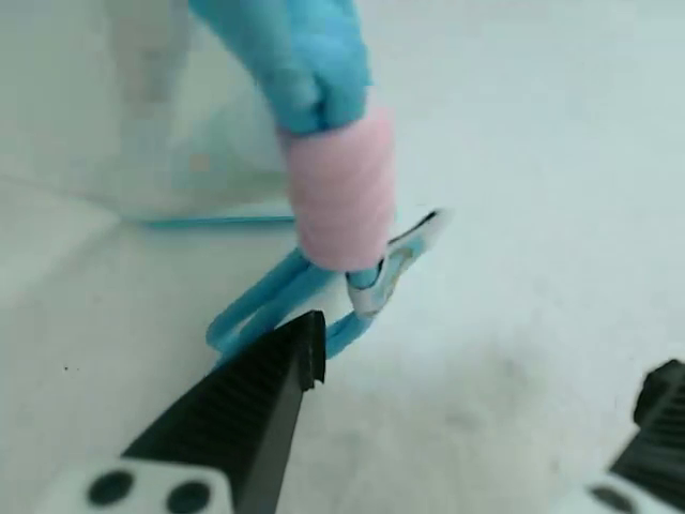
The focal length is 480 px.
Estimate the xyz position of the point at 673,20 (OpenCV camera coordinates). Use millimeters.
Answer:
(178, -122, 255)

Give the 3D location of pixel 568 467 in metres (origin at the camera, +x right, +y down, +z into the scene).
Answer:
(0.071, 0.066, 0.150)

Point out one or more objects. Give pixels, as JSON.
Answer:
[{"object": "pink sleeve", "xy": [334, 187]}]

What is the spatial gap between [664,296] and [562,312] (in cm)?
3.5

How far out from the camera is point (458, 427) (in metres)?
0.165

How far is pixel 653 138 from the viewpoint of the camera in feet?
0.700

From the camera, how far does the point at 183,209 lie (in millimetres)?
252

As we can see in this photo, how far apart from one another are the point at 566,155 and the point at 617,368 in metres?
0.099

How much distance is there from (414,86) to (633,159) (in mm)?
114

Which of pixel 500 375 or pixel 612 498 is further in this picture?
pixel 500 375

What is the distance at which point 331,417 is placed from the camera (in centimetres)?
17.4

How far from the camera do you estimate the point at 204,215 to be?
24.7 cm

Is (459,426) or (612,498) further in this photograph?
(459,426)

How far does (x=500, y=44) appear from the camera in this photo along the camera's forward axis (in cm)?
27.3

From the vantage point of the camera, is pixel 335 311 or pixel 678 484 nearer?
pixel 678 484

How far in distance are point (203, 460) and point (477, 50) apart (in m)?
0.263

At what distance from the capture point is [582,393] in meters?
0.161

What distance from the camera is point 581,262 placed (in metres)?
0.187
